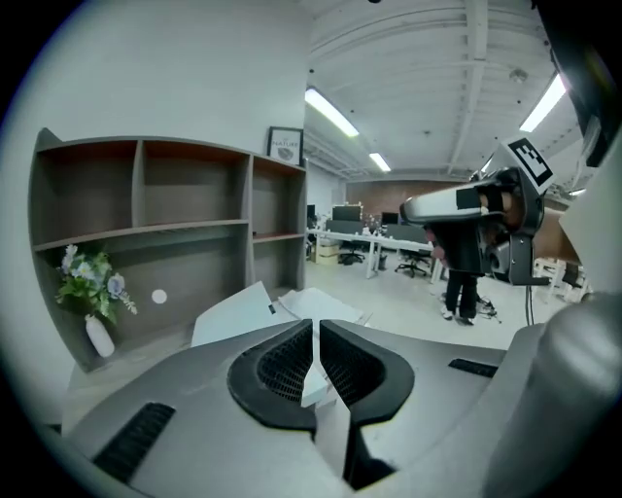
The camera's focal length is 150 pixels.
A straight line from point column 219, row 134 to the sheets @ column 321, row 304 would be 755 millimeters long.
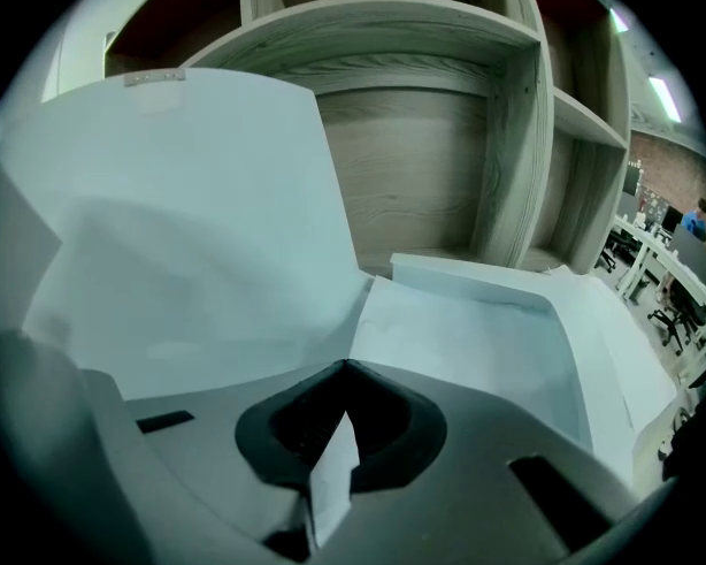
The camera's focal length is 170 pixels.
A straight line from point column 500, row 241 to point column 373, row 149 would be 250 millimeters long.
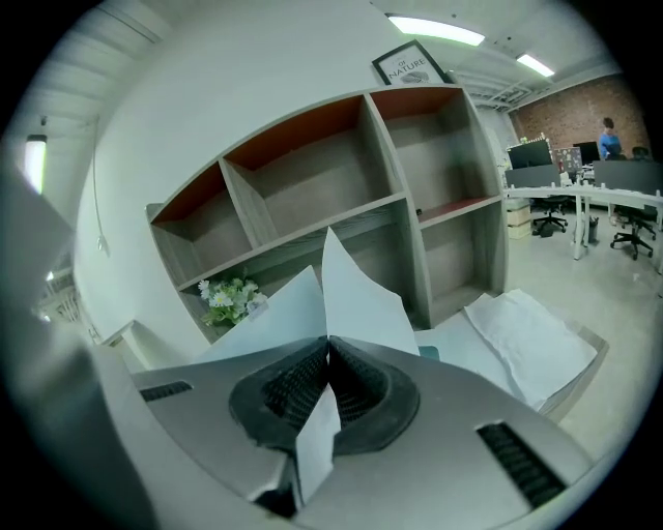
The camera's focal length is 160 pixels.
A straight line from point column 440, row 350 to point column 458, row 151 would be 515 millimeters long.
